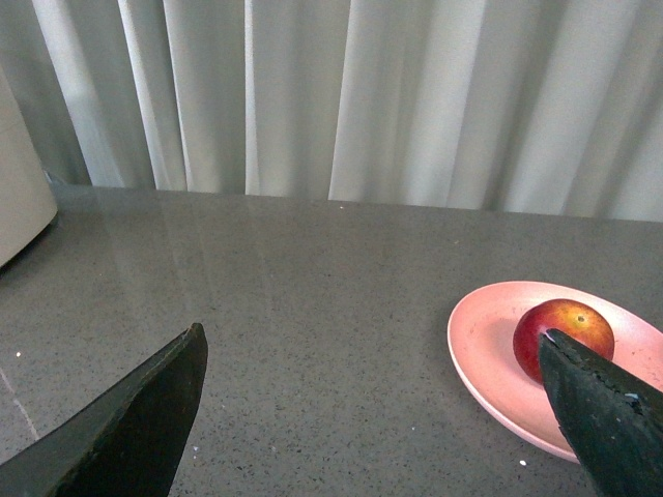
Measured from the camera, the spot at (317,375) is 39.8 centimetres away.
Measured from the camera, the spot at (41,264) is 56.9 centimetres away.
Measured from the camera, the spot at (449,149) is 66.3 centimetres away.
